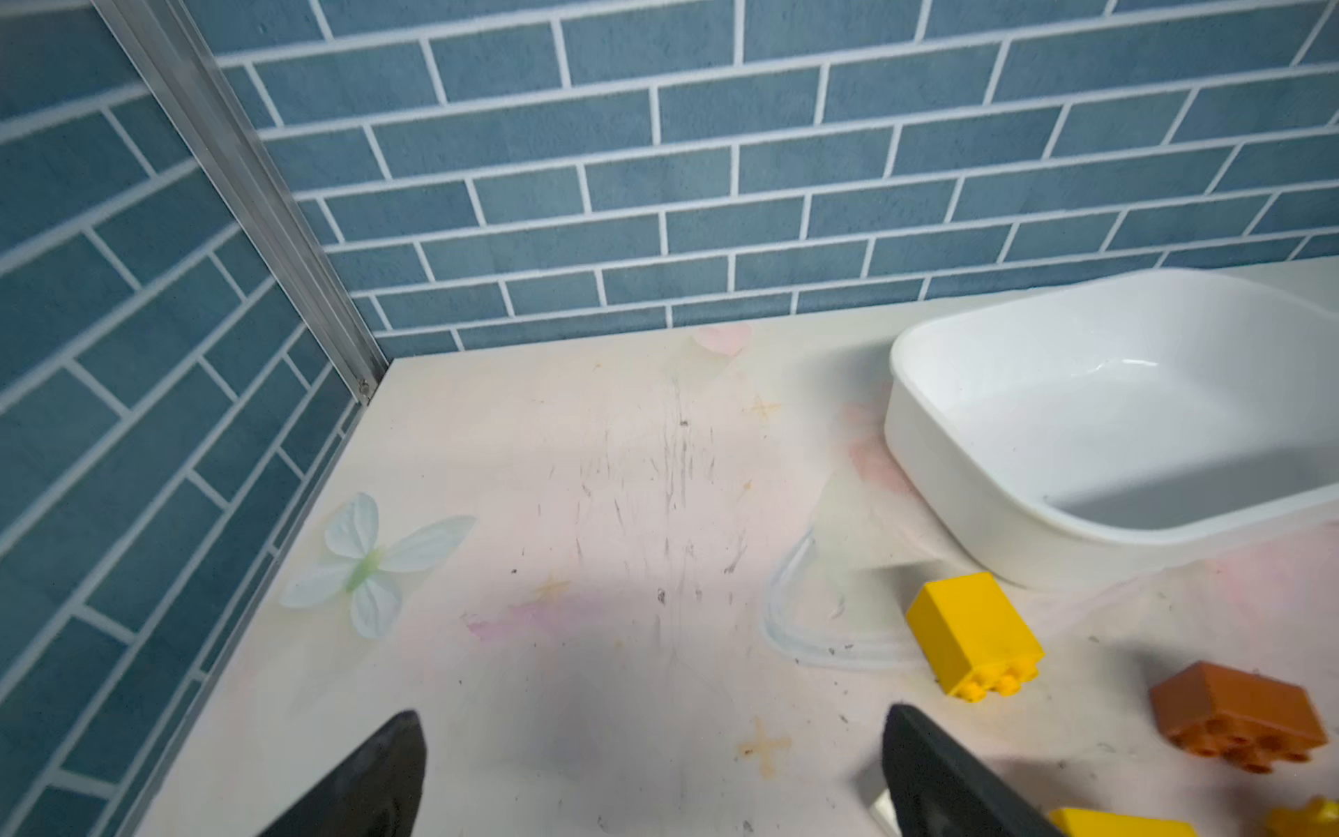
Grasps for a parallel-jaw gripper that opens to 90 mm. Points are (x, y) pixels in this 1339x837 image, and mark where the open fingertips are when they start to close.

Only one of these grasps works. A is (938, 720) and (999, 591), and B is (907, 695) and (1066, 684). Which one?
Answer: B

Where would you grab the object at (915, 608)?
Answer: [[890, 663], [1053, 657]]

